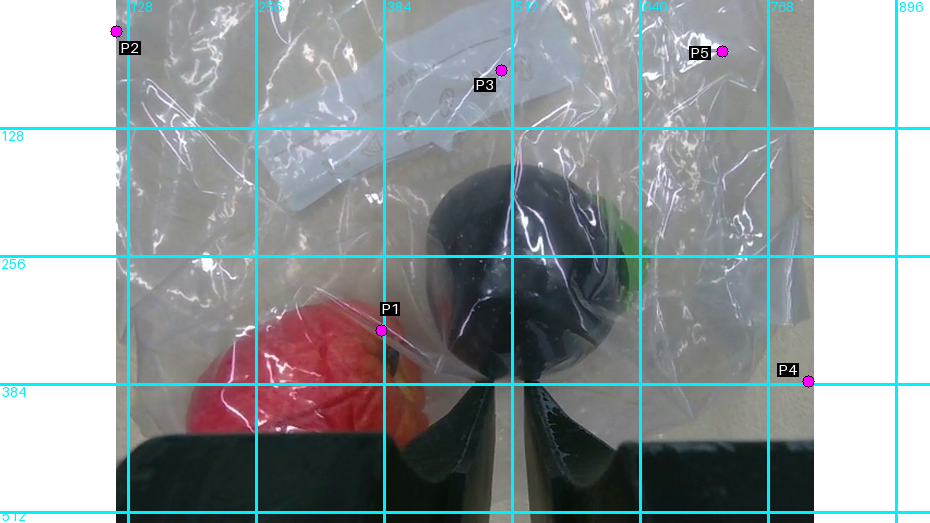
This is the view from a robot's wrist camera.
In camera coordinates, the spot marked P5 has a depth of 17 centimeters.
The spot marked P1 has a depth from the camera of 16 centimeters.
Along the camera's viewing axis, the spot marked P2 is 18 centimeters out.
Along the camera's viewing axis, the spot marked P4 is 18 centimeters out.
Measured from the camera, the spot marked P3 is 18 centimeters away.
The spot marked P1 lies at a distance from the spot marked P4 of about 17 centimeters.
